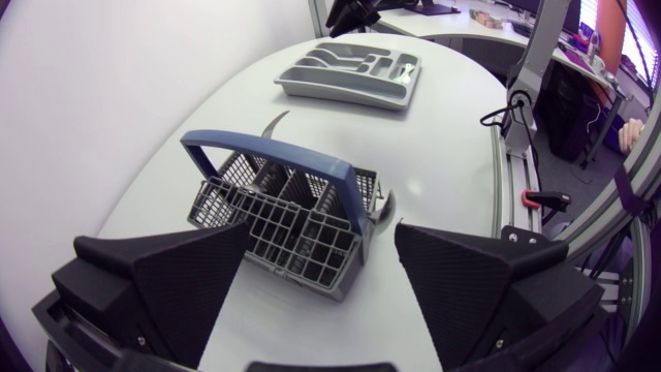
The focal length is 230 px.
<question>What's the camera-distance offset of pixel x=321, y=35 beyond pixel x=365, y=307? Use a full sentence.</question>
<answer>The depth offset of pixel x=321, y=35 relative to pixel x=365, y=307 is 67.3 centimeters.</answer>
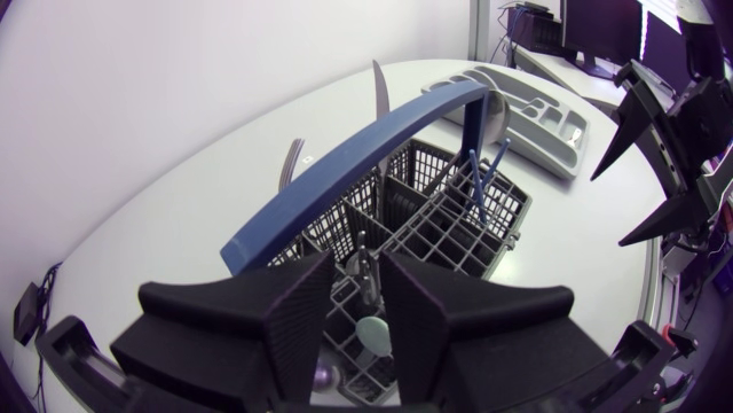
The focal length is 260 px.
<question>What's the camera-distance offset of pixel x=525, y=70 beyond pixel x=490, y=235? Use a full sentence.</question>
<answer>The depth offset of pixel x=525, y=70 relative to pixel x=490, y=235 is 84.9 centimeters.</answer>
